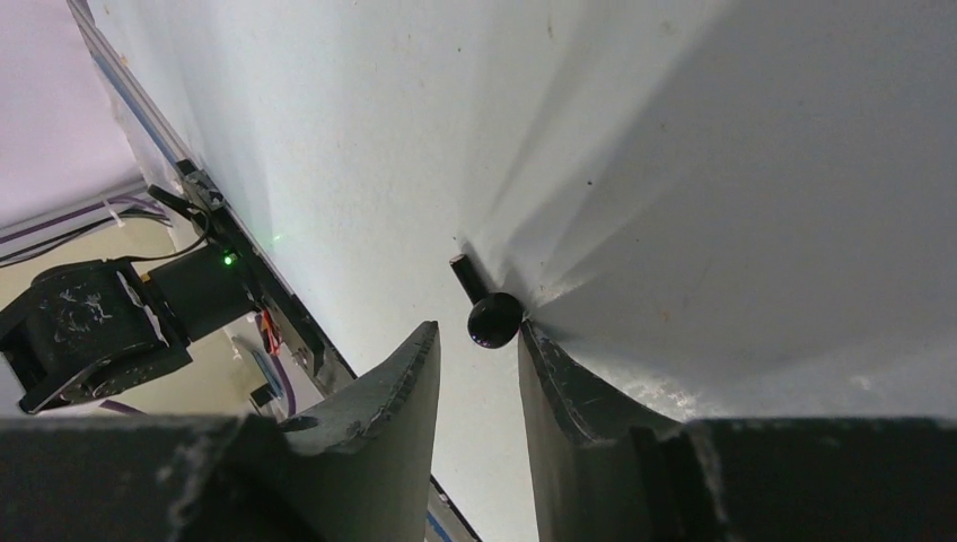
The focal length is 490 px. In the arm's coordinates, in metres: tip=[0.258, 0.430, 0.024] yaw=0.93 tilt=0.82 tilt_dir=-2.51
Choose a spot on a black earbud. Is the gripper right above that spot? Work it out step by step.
Black earbud: pixel (497, 315)
Spot straight below the gripper: (480, 328)
Error right in the picture ≈ 0.005 m
Error up in the picture ≈ 0.007 m
Picture right, in the arm's axes = (cos(yaw), sin(yaw)) = (cos(0.93), sin(0.93)) = (0.598, 0.802)
Picture up, in the arm's axes = (-sin(yaw), cos(yaw)) = (-0.802, 0.598)
Move = error right · picture right + error up · picture up = 0.005 · (0.598, 0.802) + 0.007 · (-0.802, 0.598) = (-0.003, 0.008) m
Goal = tip + move = (0.258, 0.430) + (-0.003, 0.008) = (0.255, 0.438) m
Length of the move = √((-0.003)² + 0.008²) = 0.009 m
Lined up (within 0.02 m)? 0.009 < 0.02, so yes
